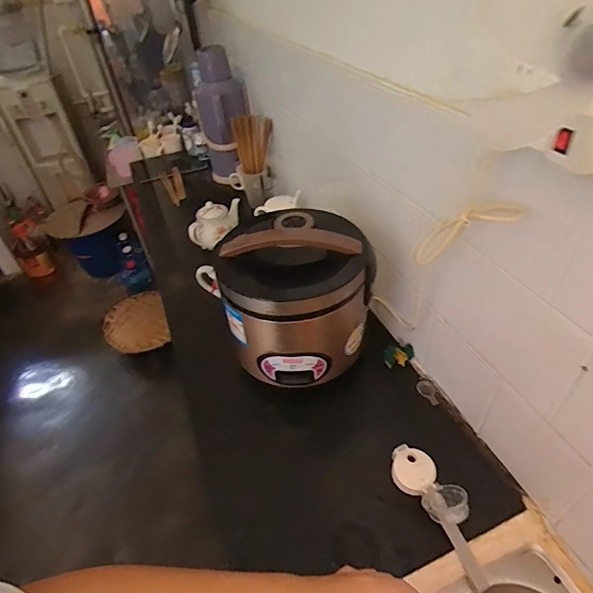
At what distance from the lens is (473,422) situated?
2.247 feet

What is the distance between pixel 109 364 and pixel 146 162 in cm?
95.6

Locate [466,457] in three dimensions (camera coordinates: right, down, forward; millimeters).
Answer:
(277, 263, 666)

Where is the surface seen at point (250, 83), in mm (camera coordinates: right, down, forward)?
(-148, -684, 1313)

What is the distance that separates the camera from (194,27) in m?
1.63

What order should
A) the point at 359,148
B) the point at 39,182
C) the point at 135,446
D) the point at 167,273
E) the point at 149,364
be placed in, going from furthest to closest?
the point at 39,182, the point at 167,273, the point at 149,364, the point at 135,446, the point at 359,148

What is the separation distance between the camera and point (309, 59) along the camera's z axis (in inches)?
44.59

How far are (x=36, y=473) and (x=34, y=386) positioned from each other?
1.593 ft

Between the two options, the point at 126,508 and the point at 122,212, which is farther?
the point at 122,212

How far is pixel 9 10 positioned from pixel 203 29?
78.0 cm

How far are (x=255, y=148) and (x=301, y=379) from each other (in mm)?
813

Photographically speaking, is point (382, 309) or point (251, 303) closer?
point (251, 303)

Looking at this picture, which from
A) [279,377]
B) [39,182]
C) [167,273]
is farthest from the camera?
[39,182]

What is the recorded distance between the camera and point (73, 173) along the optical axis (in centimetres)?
224.8

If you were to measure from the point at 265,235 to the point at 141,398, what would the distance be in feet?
4.15

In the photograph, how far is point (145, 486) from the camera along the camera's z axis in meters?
1.42

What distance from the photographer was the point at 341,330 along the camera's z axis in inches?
27.27

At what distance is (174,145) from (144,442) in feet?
3.96

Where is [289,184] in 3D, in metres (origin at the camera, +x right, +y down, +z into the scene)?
(-0.021, -0.350, 1.278)

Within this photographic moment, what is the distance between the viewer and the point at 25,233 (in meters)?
2.20

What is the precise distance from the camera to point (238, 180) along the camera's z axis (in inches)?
54.90

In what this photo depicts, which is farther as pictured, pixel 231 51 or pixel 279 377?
pixel 231 51

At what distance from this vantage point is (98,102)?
221.7 centimetres
